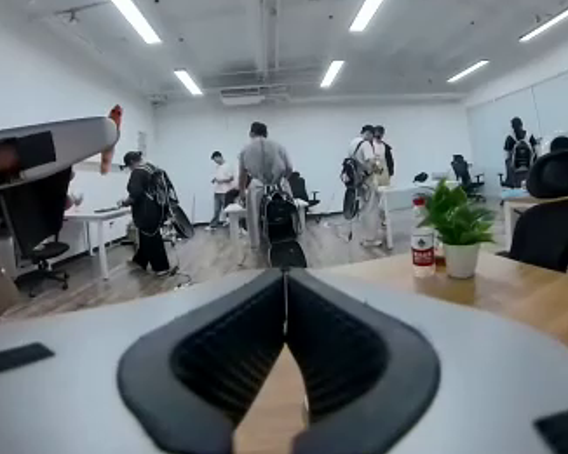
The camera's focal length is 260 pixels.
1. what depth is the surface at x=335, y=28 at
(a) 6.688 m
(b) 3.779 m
b
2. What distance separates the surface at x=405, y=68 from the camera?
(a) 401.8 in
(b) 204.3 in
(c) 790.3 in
b
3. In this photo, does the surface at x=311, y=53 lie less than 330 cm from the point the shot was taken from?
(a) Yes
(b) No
b
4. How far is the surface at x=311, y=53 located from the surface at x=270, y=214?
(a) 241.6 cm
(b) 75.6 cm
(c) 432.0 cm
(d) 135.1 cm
c
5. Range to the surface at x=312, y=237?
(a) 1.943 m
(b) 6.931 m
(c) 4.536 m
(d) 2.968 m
c
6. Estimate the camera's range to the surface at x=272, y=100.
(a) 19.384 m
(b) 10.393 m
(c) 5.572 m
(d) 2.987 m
c
